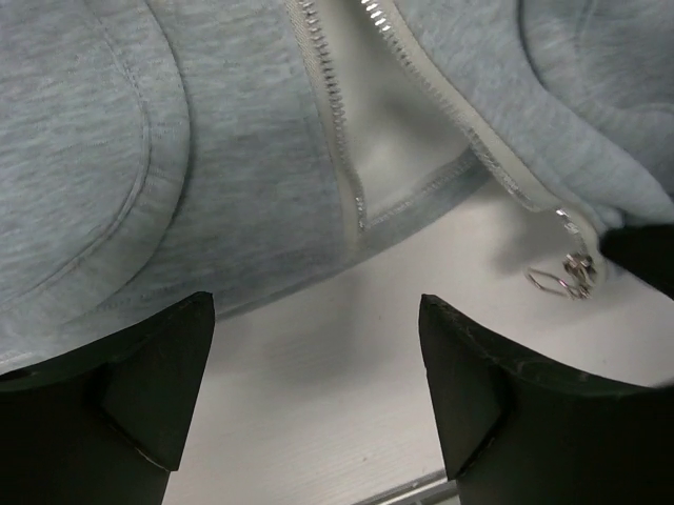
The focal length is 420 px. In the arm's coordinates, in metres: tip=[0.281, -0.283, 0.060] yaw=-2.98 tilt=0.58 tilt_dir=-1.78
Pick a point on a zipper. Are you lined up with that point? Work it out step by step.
Zipper: pixel (583, 265)
Going straight down, the gripper lands at: (299, 268)
Gap right in the image ≈ 0.126 m
Gap up in the image ≈ 0.000 m
Image right, in the arm's axes = (cos(yaw), sin(yaw)) = (cos(-2.98), sin(-2.98)) = (-0.987, -0.161)
Image up, in the arm's axes = (-sin(yaw), cos(yaw)) = (0.161, -0.987)
Move = gap right × image right + gap up × image up = 0.126 × (-0.987, -0.161) + 0.000 × (0.161, -0.987) = (-0.124, -0.020) m
New position = tip + move = (0.281, -0.283) + (-0.124, -0.020) = (0.157, -0.303) m
Distance to move = √((-0.124)² + (-0.020)²) = 0.126 m
Lined up (within 0.02 m)? 0.126 ≥ 0.02, so no
